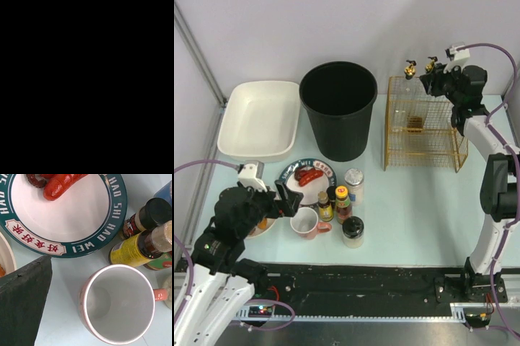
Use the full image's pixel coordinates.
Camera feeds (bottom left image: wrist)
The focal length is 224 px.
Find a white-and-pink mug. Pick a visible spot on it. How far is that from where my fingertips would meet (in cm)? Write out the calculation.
Where the fingertips would meet: at (116, 260), depth ≈ 14.9 cm
White-and-pink mug: at (117, 304), depth ≈ 30.2 cm
Ahead = object depth − fingertip depth = 30.2 − 14.9 = 15.3 cm
Right of the fingertips ≈ 0.0 cm
Down from the fingertips ≈ 7.9 cm
Total distance = √(ahead² + right² + down²) = √(15.3² + 0.0² + 7.9²) = 17.2 cm
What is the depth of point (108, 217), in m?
0.359
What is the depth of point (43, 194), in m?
0.322
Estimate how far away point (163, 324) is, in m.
0.356
